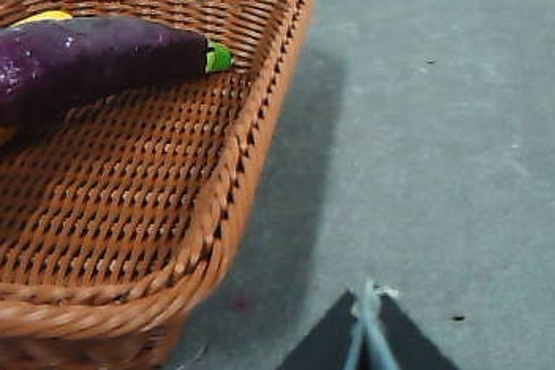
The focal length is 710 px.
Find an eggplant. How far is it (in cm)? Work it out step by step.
Pixel: (29, 71)
Edge pixels: (76, 17), (99, 98)
Apparent span = √((99 − 76)² + (98 − 17)²) = 84 px
Real span ≈ 3.6 cm
Distance from the camera = focal length × real span / apparent span = 710 × 3.6 / 84 = 30.4 cm
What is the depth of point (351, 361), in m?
0.10
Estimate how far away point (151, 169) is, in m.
0.32
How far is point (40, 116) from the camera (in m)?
0.30
